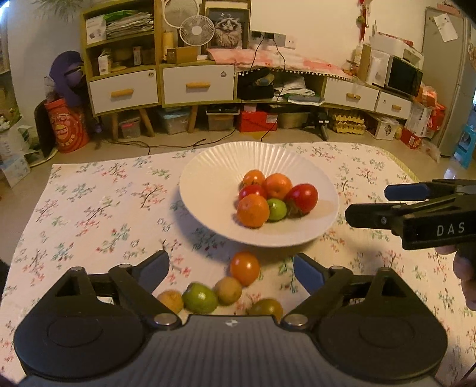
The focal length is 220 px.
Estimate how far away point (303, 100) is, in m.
1.099
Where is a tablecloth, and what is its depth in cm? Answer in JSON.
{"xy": [89, 208], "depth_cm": 28.6}
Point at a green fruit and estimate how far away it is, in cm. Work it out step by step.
Location: (277, 210)
Edges: (277, 199), (277, 221)
Apparent size = 221 - 199 = 22 px
Physical size ~ 2.7 cm
Depth = focal length * physical size / apparent size = 220 * 2.7 / 22 = 27.0 cm
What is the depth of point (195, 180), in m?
0.289
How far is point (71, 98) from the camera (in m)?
0.870
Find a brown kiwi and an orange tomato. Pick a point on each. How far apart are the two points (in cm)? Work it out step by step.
Brown kiwi: pixel (228, 291), depth ~ 19.7 cm
Orange tomato: pixel (244, 268), depth ~ 21.4 cm
Gap in the image plane ~ 2.4 cm
Depth gap = 21.4 - 19.7 = 1.7 cm
Distance = sqrt(gap in the image plane**2 + depth gap**2) = sqrt(2.4**2 + 1.7**2) = 2.9 cm
